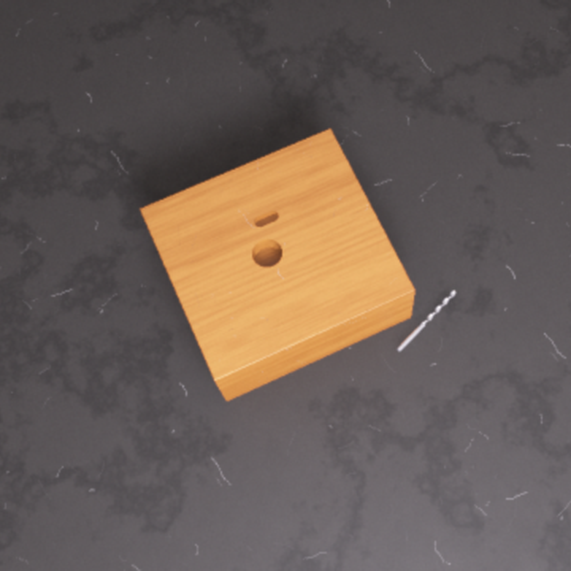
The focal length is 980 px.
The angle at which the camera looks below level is 70°.
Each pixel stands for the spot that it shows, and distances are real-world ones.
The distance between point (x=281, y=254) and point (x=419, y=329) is 0.10 metres.
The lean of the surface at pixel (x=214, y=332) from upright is 90°.
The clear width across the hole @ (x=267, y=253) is 0.02 metres.
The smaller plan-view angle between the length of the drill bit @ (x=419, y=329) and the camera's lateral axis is 45°.
